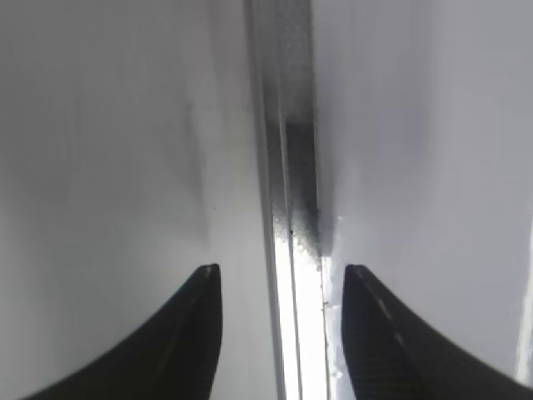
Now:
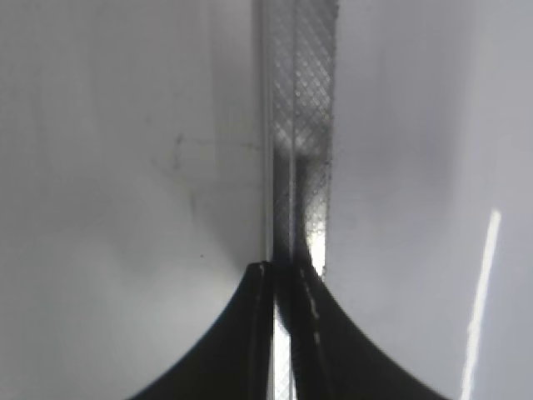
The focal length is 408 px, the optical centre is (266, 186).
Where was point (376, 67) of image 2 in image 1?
[353, 33]
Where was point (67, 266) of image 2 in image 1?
[102, 217]
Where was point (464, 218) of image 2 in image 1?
[446, 168]
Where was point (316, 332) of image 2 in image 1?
on the gripper
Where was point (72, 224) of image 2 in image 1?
[105, 181]
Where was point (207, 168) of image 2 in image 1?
[214, 129]
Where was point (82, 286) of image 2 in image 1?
[115, 235]
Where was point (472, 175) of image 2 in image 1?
[451, 128]
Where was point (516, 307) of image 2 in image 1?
[507, 255]
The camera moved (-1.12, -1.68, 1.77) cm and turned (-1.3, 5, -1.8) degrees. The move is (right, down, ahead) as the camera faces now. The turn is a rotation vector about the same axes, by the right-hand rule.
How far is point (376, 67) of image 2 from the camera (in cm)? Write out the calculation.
Same point in image 1: (353, 33)
Lens distortion: small
Corrected for the turn = (353, 33) rotated by (1.3, -5, 1.8) degrees = (322, 27)
Parallax in x = 322 - 376 = -54 px
Pixels from centre = 322 - 266 = 56 px
Depth = (focal length · move right - pixels from centre · move ahead) / parallax = (408 · (-1.12) - 56 · 1.77) / (-54) = (-456.96 - 99.12) / (-54) = -556.08 / (-54) = 10.3 cm
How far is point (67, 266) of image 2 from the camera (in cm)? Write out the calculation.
Same point in image 1: (102, 217)
Lens distortion: small
Corrected for the turn = (102, 217) rotated by (1.3, -5, 1.8) degrees = (58, 203)
Parallax in y = 203 - 266 = -63 px
Pixels from centre = 203 - 186 = 17 px
Depth = (focal length · move down - pixels from centre · move ahead) / parallax = (408 · (-1.68) - 17 · 1.77) / (-63) = (-685.44 - 30.09) / (-63) = -715.53 / (-63) = 11.4 cm
